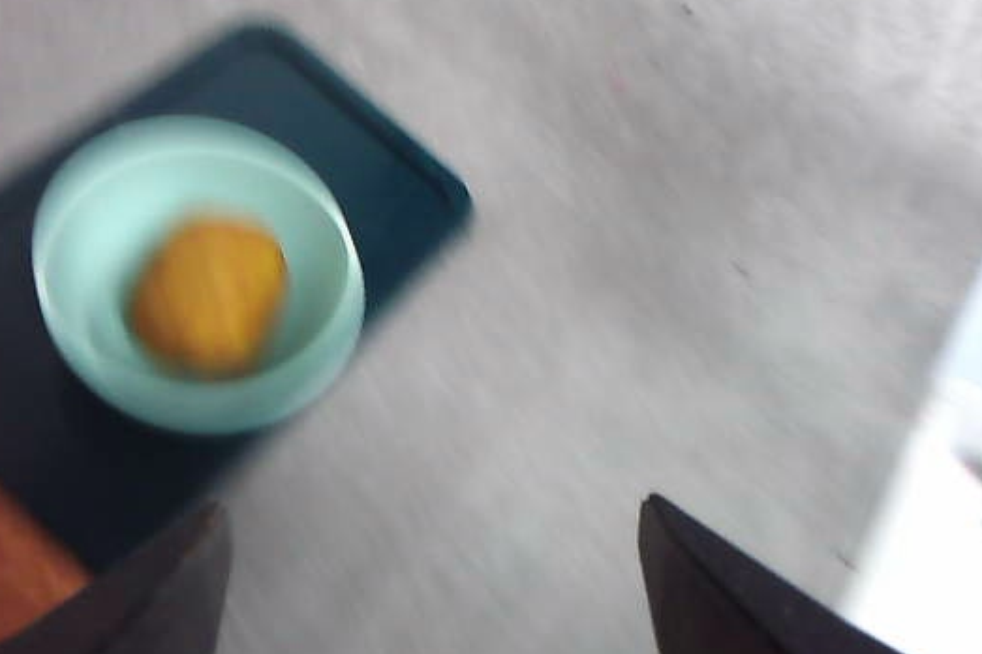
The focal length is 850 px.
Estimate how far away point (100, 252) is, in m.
0.363
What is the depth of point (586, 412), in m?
0.423
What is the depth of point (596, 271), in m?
0.464
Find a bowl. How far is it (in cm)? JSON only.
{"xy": [158, 171], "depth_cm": 37.0}
